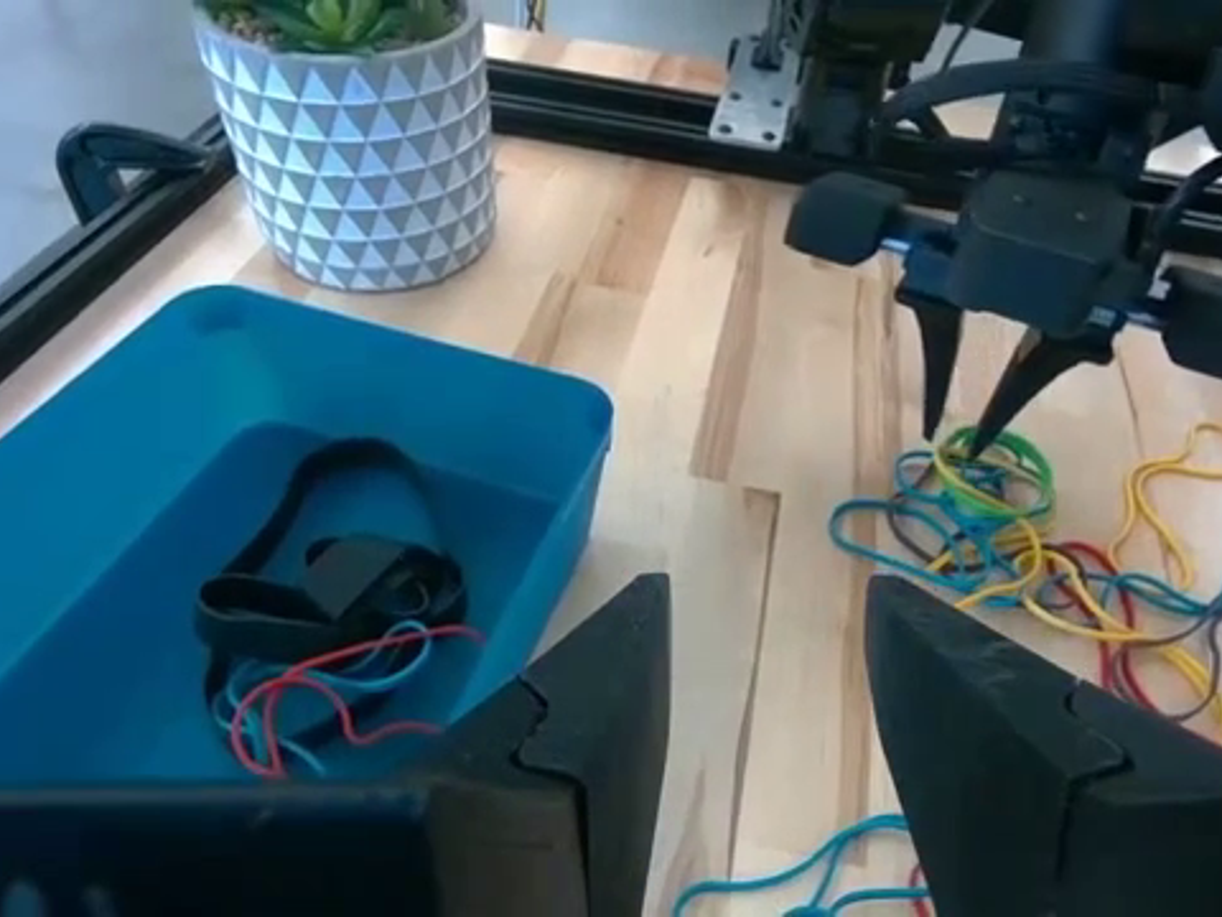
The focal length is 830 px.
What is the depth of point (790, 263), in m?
0.499
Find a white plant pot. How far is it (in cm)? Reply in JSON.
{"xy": [360, 131], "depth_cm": 37.5}
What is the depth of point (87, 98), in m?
2.240
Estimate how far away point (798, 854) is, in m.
0.270
